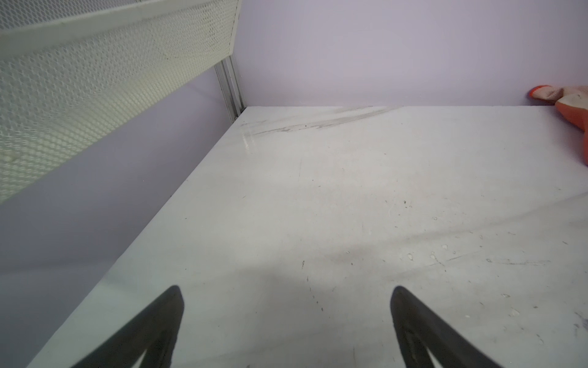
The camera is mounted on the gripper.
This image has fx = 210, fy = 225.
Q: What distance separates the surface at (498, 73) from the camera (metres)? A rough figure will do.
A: 0.33 m.
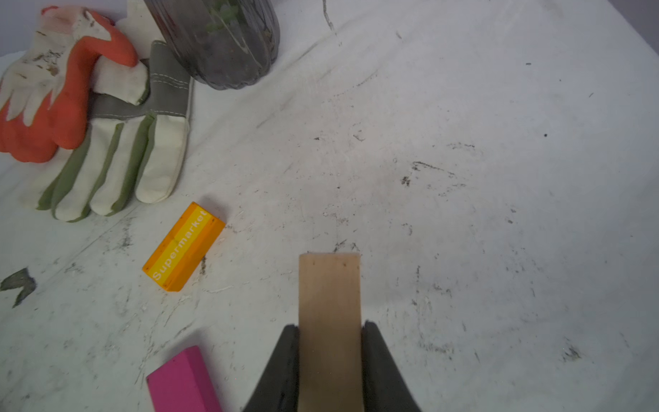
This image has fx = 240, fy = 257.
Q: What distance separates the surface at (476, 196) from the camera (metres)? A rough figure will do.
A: 0.19 m.
